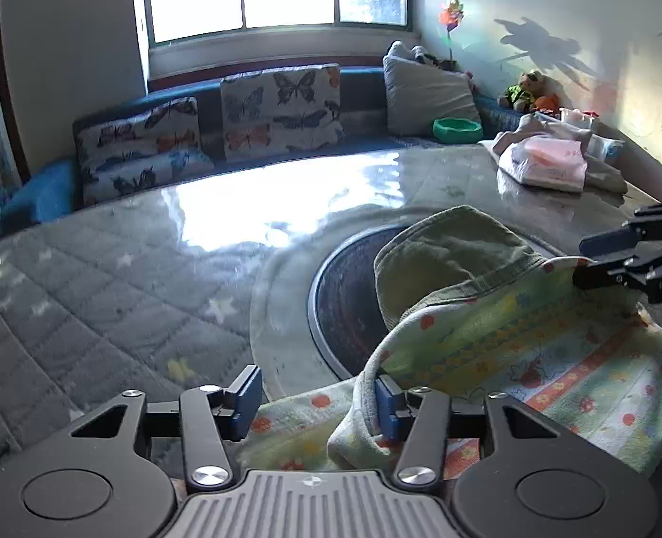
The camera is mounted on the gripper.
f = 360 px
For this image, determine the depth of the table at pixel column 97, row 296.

270 millimeters.

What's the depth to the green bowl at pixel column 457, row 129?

1588 millimeters.

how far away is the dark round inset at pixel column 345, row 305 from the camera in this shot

262 millimeters.

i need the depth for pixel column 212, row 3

1922 millimeters.

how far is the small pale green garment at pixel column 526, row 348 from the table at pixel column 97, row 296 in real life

337 millimeters.

